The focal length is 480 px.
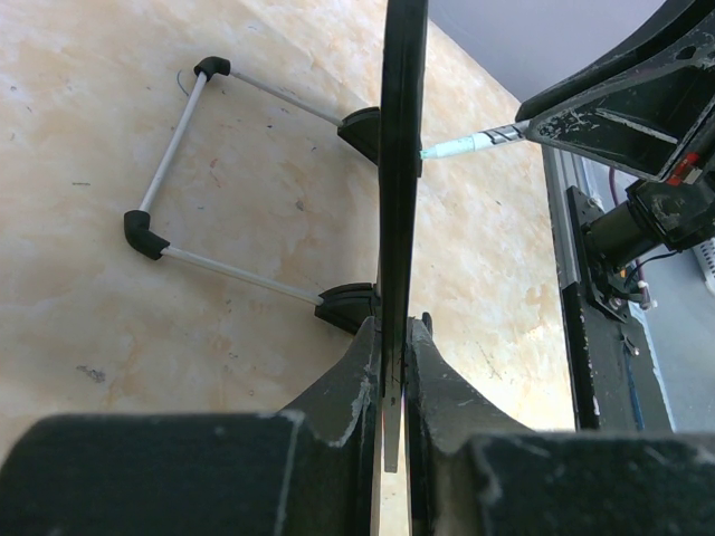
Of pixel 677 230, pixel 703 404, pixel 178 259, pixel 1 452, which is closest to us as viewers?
pixel 1 452

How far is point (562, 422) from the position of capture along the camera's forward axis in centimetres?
35.5

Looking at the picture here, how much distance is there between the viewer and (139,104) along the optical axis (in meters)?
0.27

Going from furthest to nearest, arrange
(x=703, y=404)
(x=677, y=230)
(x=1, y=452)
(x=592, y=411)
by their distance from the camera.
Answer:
(x=703, y=404), (x=677, y=230), (x=592, y=411), (x=1, y=452)

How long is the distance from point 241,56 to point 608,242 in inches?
16.43

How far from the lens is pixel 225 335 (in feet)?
0.76

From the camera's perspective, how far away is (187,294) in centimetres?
23.2

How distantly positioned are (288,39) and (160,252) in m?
0.25

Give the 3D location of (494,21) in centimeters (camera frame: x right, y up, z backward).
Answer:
(19.7, 35.4, -67.7)

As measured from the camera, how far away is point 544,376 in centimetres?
37.2

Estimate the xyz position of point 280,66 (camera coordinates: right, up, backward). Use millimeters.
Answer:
(-58, 154, -373)

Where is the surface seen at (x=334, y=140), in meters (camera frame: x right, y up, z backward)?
(-0.017, 0.096, -0.364)

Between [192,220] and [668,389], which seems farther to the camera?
[668,389]

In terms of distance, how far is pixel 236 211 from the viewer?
0.28m

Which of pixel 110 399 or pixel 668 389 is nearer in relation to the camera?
pixel 110 399

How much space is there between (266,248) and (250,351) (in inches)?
2.49

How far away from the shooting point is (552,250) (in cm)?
49.8

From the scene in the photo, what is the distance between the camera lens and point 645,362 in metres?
0.47

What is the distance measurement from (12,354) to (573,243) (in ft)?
1.65

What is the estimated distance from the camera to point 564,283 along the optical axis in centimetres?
48.1

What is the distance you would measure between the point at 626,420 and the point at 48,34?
1.607 feet

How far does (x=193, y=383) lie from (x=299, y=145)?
0.608 feet

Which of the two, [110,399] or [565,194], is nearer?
[110,399]
